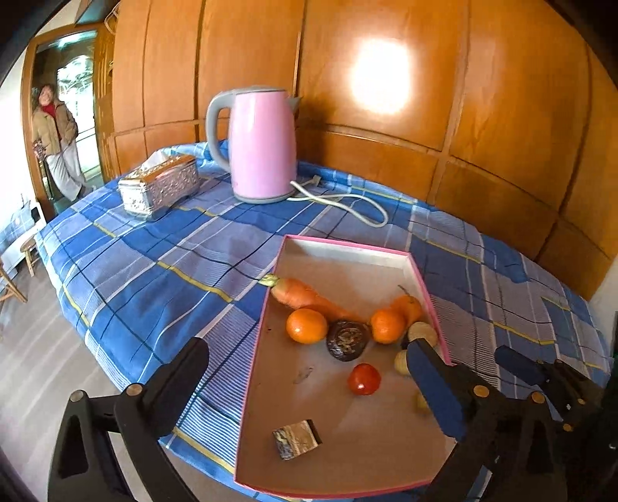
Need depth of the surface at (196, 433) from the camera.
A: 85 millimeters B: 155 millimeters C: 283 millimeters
B
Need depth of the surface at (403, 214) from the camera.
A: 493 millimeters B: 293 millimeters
A
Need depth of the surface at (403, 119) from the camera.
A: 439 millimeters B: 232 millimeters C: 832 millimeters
A
